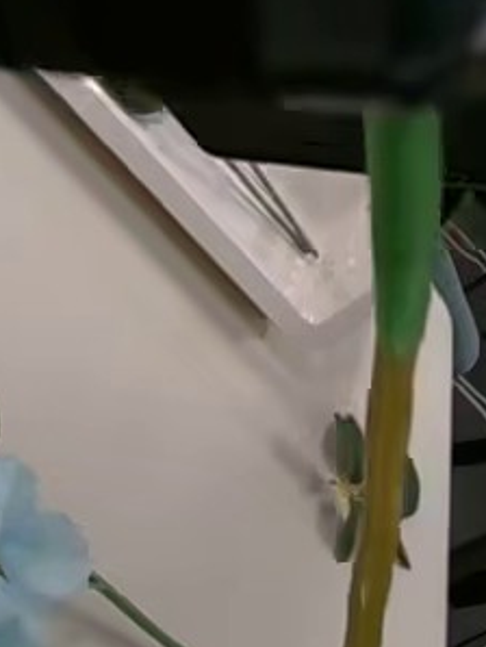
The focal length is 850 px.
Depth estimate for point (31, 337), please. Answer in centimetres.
43.6 centimetres
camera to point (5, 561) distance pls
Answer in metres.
0.254 metres
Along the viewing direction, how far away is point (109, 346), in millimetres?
479 millimetres
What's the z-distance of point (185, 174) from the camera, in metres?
0.649 metres
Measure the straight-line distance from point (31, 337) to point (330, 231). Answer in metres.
0.390 metres
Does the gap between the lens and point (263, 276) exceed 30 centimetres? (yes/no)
Yes
